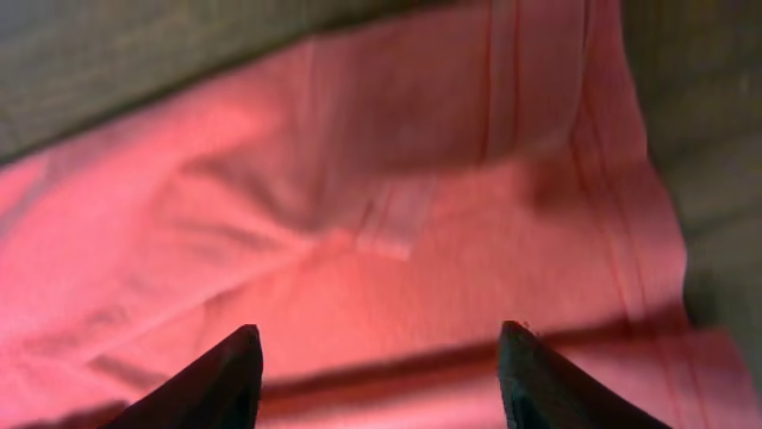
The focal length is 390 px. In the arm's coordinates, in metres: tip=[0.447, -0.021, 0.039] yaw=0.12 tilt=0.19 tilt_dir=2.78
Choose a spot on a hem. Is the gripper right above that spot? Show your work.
Hem: pixel (512, 142)
Where the gripper would land: (400, 264)
Offset right in the image ≈ 0.034 m
Offset up in the image ≈ 0.045 m
Image right, in the arm's axes = (cos(yaw), sin(yaw)) = (cos(0.12), sin(0.12)) = (0.993, 0.120)
Image up, in the arm's axes = (-sin(yaw), cos(yaw)) = (-0.120, 0.993)
Move = offset right × image right + offset up × image up = 0.034 × (0.993, 0.120) + 0.045 × (-0.120, 0.993) = (0.028, 0.049) m
Goal = tip + move = (0.447, -0.021) + (0.028, 0.049) = (0.475, 0.028) m
Length of the move = √(0.028² + 0.049²) = 0.056 m
Lined up (within 0.02 m)? 0.056 ≥ 0.02, so no
